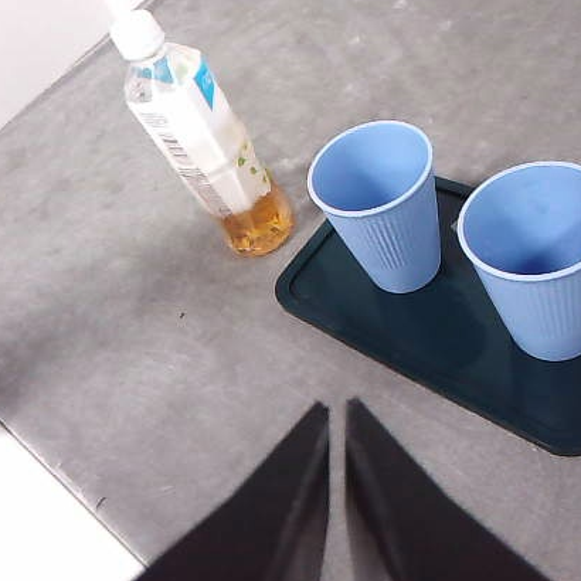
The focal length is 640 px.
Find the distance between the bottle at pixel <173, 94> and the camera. 43 centimeters
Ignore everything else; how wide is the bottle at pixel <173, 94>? 6 centimeters
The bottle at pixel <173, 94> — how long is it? 21 centimeters
